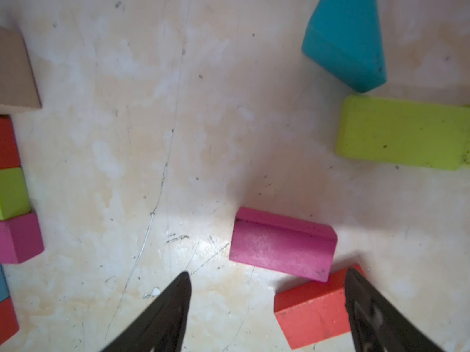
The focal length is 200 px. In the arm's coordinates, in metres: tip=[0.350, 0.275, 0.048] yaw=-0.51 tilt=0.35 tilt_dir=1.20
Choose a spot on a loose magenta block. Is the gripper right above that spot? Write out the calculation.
Loose magenta block: at (282, 243)
Going straight down, the gripper lands at: (267, 260)
Error right in the picture ≈ 0.008 m
Error up in the picture ≈ 0.010 m
Picture right, in the arm's axes = (cos(yaw), sin(yaw)) = (cos(-0.51), sin(-0.51)) = (0.873, -0.488)
Picture up, in the arm's axes = (-sin(yaw), cos(yaw)) = (0.488, 0.873)
Move = error right * picture right + error up * picture up = 0.008 * (0.873, -0.488) + 0.010 * (0.488, 0.873) = (0.012, 0.005) m
New position = tip + move = (0.350, 0.275) + (0.012, 0.005) = (0.362, 0.280) m
Length of the move = sqrt(0.012^2 + 0.005^2) = 0.013 m
Lined up (within 0.02 m)? 0.013 < 0.02, so yes
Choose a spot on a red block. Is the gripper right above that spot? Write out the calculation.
Red block: at (311, 314)
Going straight down, the gripper lands at: (267, 260)
Error right in the picture ≈ 0.027 m
Error up in the picture ≈ -0.033 m
Picture right, in the arm's axes = (cos(yaw), sin(yaw)) = (cos(-0.51), sin(-0.51)) = (0.873, -0.488)
Picture up, in the arm's axes = (-sin(yaw), cos(yaw)) = (0.488, 0.873)
Move = error right * picture right + error up * picture up = 0.027 * (0.873, -0.488) + (-0.033) * (0.488, 0.873) = (0.007, -0.042) m
New position = tip + move = (0.350, 0.275) + (0.007, -0.042) = (0.357, 0.233) m
Length of the move = sqrt(0.007^2 + (-0.042)^2) = 0.043 m
Lined up (within 0.02 m)? 0.043 >= 0.02, so no
